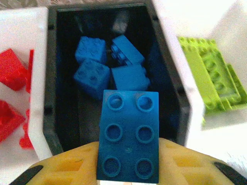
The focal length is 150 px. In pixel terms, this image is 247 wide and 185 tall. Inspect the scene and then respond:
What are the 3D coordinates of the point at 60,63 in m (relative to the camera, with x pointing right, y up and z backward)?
(-0.064, 0.029, -0.150)

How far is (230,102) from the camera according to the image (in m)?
0.188

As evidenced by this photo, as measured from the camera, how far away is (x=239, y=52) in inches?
7.73

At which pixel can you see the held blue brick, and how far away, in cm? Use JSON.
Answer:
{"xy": [128, 133], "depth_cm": 8.1}

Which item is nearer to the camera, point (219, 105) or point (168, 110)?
point (168, 110)

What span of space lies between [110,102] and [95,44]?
131 millimetres

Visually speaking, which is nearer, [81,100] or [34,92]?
[34,92]

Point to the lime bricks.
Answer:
(210, 73)

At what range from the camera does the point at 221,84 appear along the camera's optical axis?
0.617 ft

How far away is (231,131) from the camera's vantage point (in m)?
0.153

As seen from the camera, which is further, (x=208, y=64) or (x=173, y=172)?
(x=208, y=64)

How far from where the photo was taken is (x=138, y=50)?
0.201m

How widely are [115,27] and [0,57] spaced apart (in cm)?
15.1

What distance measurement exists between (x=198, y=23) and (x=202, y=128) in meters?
0.153

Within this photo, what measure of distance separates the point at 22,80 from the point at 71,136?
0.359 feet

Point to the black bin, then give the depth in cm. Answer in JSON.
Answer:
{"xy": [52, 100], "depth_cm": 12.3}

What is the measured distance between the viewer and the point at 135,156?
3.05 inches

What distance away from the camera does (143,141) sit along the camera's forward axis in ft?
0.254

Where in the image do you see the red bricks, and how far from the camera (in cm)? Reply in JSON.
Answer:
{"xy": [11, 69], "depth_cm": 18.3}

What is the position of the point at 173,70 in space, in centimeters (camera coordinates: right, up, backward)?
(4.5, 2.1, -14.0)

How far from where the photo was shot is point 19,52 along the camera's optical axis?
20.4 cm
